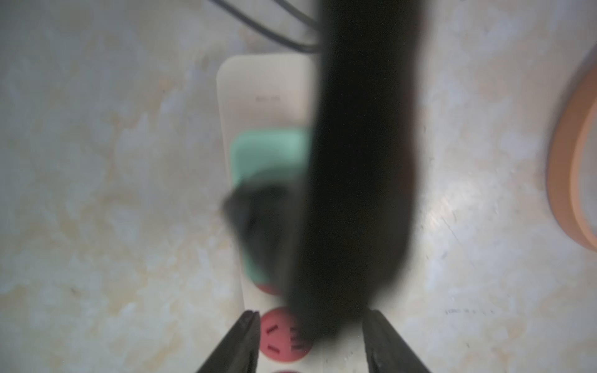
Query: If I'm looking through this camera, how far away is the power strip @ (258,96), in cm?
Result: 11.4 centimeters.
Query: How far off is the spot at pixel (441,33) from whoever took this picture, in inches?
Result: Estimated at 4.1 inches.
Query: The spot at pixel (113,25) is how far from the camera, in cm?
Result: Roughly 10.7 centimeters from the viewpoint.
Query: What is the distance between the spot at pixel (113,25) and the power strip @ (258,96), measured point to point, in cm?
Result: Close to 7.9 centimeters.
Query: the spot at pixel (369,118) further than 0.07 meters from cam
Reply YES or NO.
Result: YES
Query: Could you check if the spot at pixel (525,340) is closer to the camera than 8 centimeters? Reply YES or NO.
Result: NO
